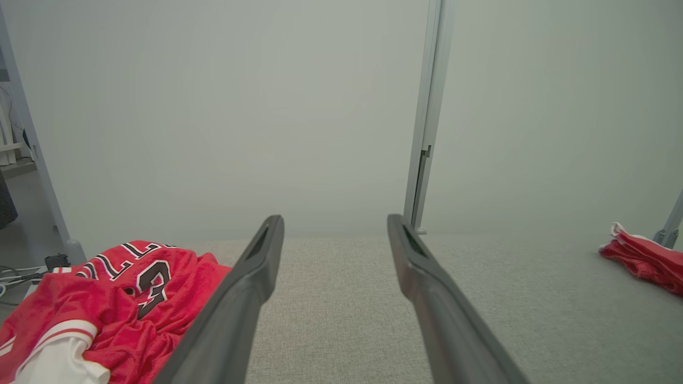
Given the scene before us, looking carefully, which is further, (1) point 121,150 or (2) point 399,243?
(1) point 121,150

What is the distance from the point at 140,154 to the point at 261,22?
428 mm

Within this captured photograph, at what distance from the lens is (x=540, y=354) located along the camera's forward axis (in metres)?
0.251

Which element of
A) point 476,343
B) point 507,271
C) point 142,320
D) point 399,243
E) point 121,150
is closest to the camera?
point 476,343

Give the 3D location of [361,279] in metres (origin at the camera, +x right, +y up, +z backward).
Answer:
(0.027, -0.124, -0.356)

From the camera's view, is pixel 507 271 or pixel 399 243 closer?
pixel 399 243

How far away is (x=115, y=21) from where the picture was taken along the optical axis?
53.2cm

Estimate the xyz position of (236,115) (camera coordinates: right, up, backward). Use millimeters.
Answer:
(-254, 178, -636)

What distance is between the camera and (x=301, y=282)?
0.348 metres

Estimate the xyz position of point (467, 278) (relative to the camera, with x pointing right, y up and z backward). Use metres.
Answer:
(0.176, -0.126, -0.366)

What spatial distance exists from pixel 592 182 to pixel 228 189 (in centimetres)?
113.1

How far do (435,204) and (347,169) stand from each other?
0.298 m

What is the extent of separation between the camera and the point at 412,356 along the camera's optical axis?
0.247 m

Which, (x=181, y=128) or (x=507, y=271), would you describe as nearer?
(x=507, y=271)

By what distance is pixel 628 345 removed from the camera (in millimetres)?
257

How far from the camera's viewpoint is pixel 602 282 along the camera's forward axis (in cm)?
36.6

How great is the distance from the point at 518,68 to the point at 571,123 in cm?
25.4

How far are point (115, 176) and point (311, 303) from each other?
63.8 cm

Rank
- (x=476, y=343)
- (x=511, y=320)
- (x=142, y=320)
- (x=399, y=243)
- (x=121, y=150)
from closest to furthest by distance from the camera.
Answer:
(x=476, y=343) < (x=399, y=243) < (x=142, y=320) < (x=511, y=320) < (x=121, y=150)

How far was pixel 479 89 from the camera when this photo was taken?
708 mm

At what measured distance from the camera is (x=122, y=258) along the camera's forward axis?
0.971 feet

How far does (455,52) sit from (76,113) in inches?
36.66

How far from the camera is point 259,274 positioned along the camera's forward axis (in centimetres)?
7.5
